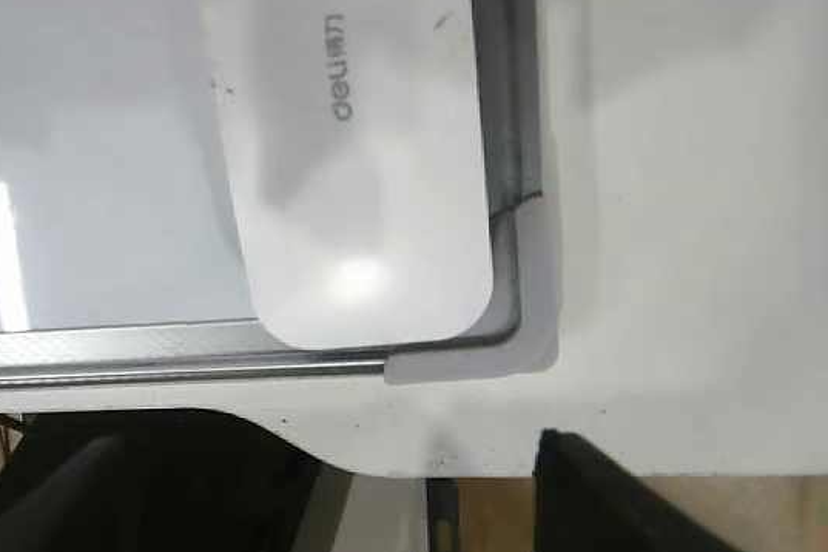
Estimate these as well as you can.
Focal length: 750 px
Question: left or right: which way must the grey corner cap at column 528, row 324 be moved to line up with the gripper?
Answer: Left.

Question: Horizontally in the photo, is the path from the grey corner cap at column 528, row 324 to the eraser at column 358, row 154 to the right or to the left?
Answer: Left.

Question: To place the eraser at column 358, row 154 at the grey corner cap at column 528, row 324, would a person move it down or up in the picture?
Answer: Down.

